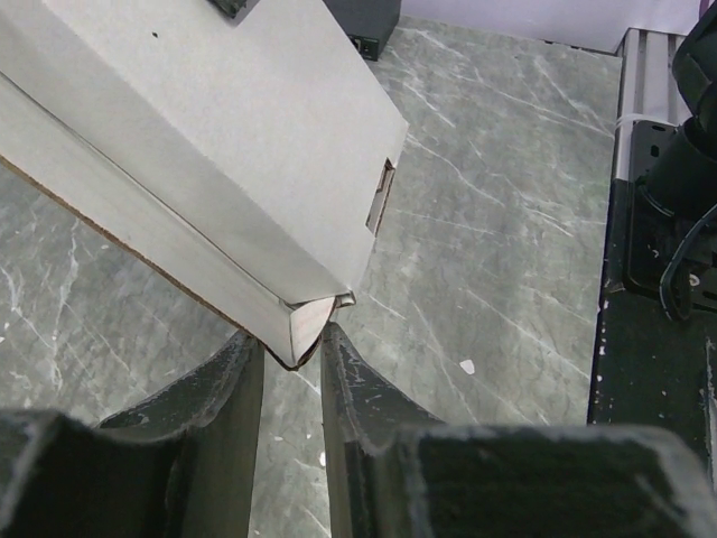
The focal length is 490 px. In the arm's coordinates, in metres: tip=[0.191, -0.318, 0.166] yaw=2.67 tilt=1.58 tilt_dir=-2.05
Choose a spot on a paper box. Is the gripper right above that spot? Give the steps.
Paper box: at (207, 128)
Going straight down, the gripper lands at: (293, 328)
Error right in the image ~ -0.018 m
Error up in the image ~ 0.015 m
Image right, in the arm's axes = (cos(yaw), sin(yaw)) = (cos(2.67), sin(2.67)) = (-0.891, 0.454)
Image up, in the arm's axes = (-sin(yaw), cos(yaw)) = (-0.454, -0.891)
Move = error right * image right + error up * image up = -0.018 * (-0.891, 0.454) + 0.015 * (-0.454, -0.891) = (0.009, -0.022) m
Target = tip + move = (0.191, -0.318) + (0.009, -0.022) = (0.200, -0.340) m
Length of the move = sqrt(0.009**2 + (-0.022)**2) = 0.024 m
Lined up (within 0.02 m)? 0.024 >= 0.02, so no
